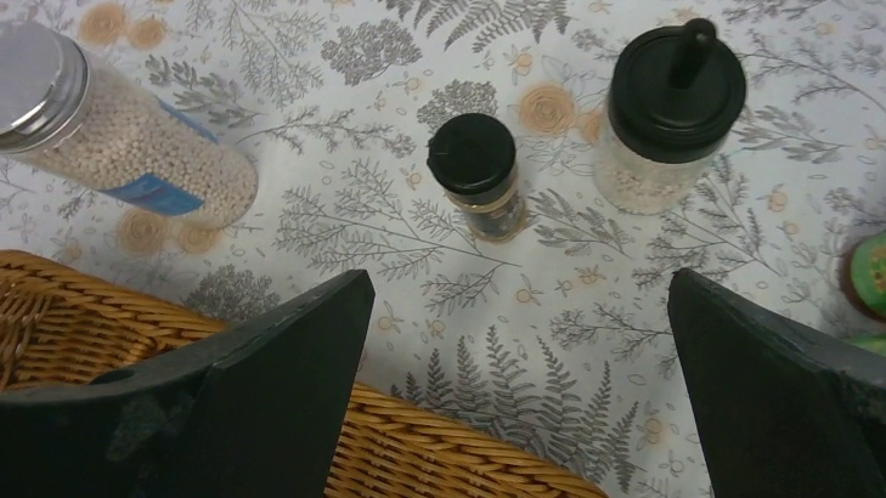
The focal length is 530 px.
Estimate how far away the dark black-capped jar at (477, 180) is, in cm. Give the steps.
Real size ≈ 3.6 cm
Edge pixels: (449, 200), (514, 156)
Size in pixels = √((514 − 449)² + (200 − 156)²) = 78 px
Depth = focal length × real size ÷ size in pixels = 530 × 3.6 ÷ 78 = 24.5 cm
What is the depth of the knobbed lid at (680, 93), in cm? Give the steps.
Real size ≈ 6.2 cm
Edge pixels: (609, 111), (744, 77)
Size in pixels = √((744 − 609)² + (111 − 77)²) = 139 px
Depth = focal length × real size ÷ size in pixels = 530 × 6.2 ÷ 139 = 23.6 cm
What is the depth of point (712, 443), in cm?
11.5
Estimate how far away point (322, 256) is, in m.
0.34
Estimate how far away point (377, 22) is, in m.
0.39
